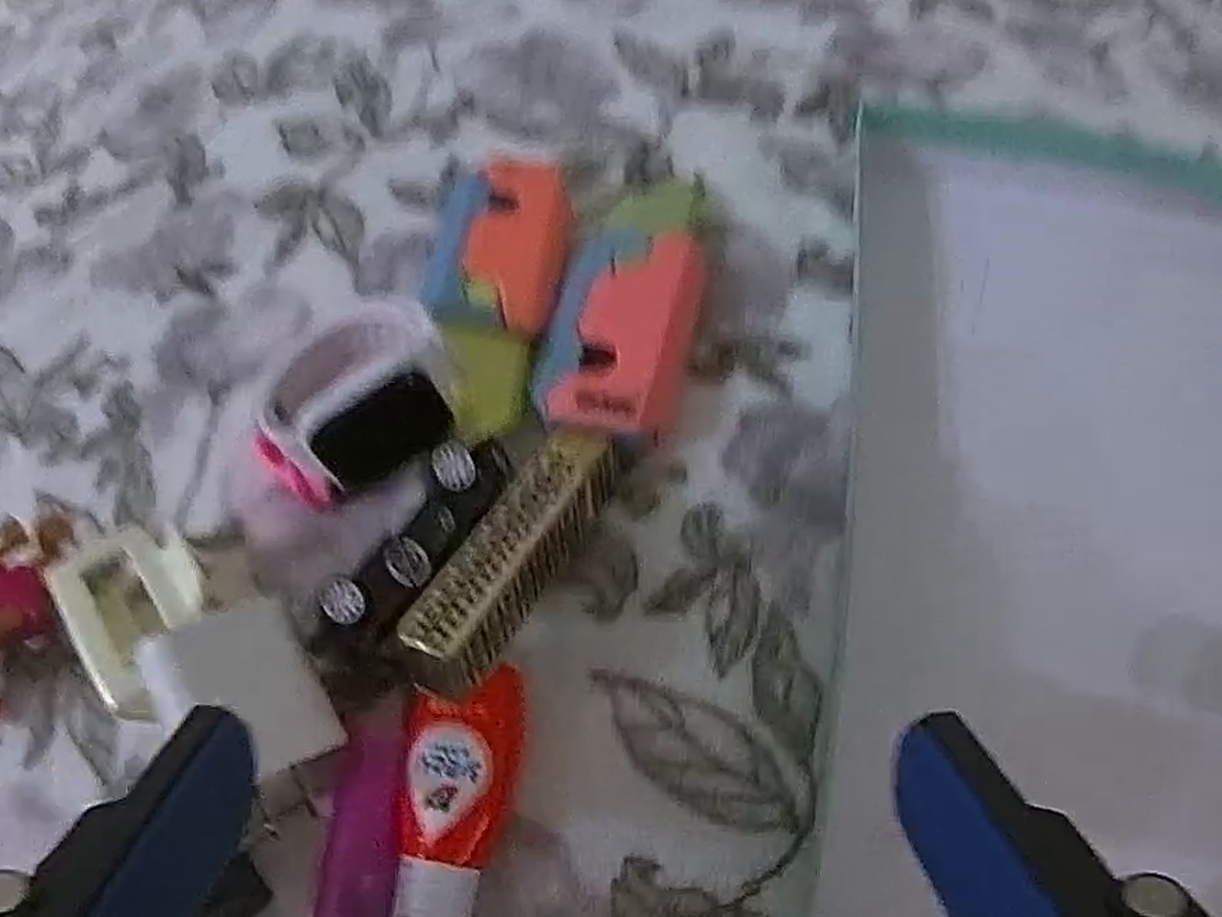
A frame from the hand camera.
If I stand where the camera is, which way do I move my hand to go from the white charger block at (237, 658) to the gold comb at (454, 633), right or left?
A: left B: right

B: right

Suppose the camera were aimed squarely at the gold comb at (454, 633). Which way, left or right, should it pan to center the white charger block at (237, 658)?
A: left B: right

A: left

